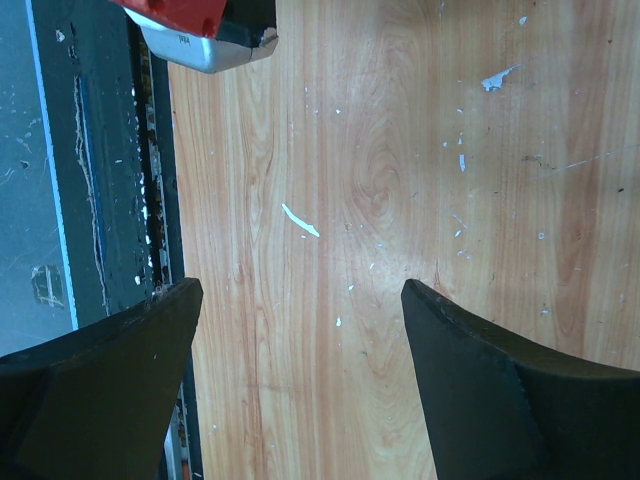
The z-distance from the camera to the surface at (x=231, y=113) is 269 millimeters.
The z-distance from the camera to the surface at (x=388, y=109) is 220 millimeters.
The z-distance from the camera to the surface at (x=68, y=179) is 362 millimeters.
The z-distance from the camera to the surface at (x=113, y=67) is 314 millimeters.
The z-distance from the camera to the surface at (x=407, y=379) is 242 millimeters.
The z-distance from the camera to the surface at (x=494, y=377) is 75 millimeters.
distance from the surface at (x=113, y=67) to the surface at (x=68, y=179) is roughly 119 millimeters
